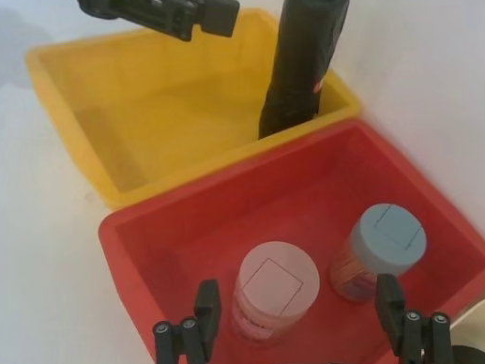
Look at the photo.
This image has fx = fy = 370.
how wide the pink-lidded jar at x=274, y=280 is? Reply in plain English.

My estimate is 65 mm.

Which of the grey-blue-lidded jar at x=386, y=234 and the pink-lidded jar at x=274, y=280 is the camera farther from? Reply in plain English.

It's the grey-blue-lidded jar.

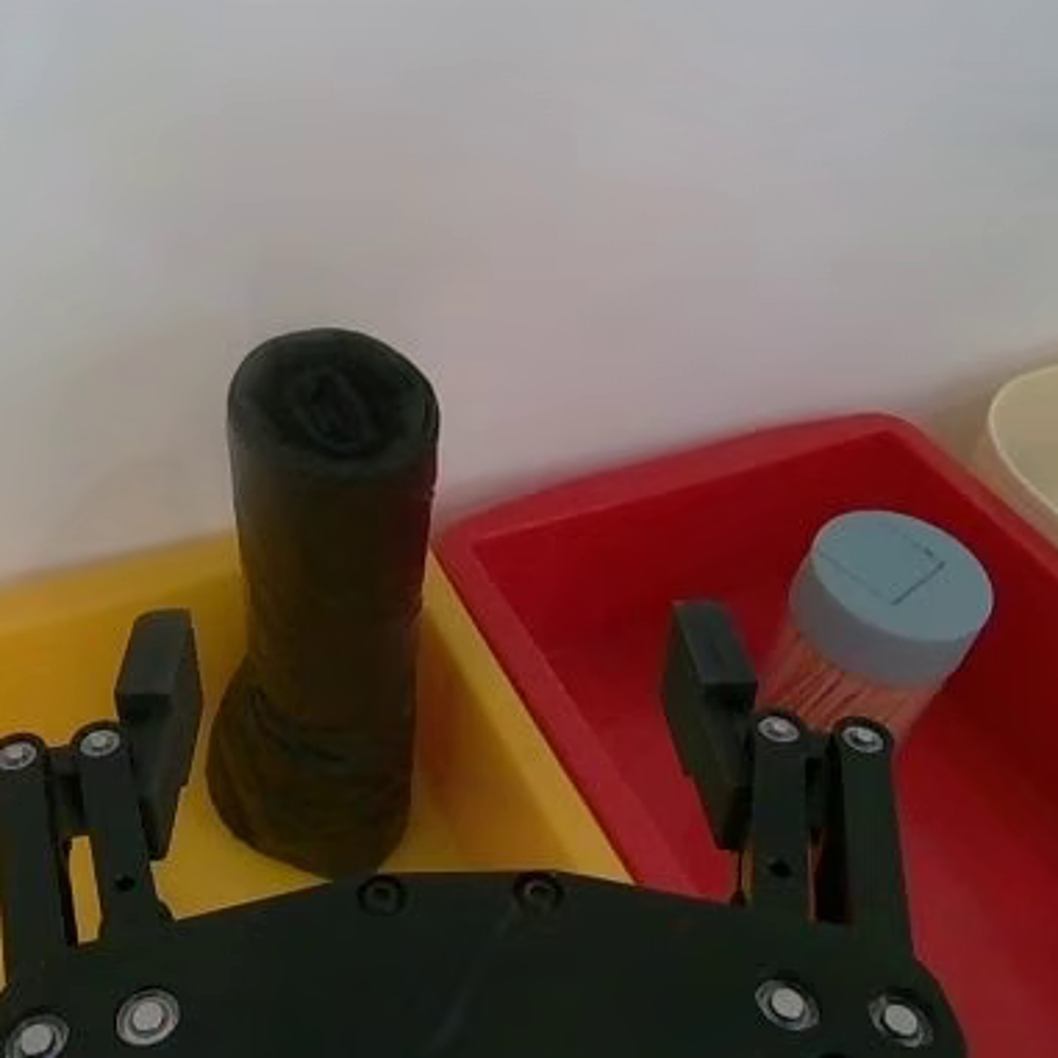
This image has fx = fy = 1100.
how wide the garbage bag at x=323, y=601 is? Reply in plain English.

My estimate is 39 mm.

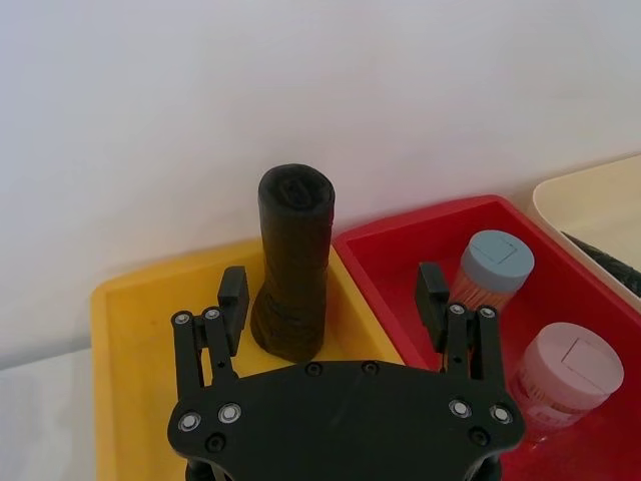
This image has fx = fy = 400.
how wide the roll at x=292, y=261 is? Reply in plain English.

My estimate is 40 mm.

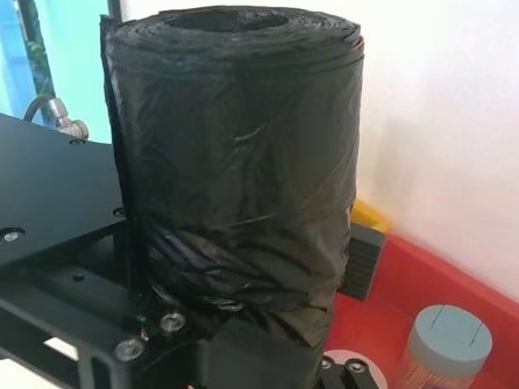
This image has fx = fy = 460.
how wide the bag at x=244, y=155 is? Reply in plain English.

My estimate is 45 mm.

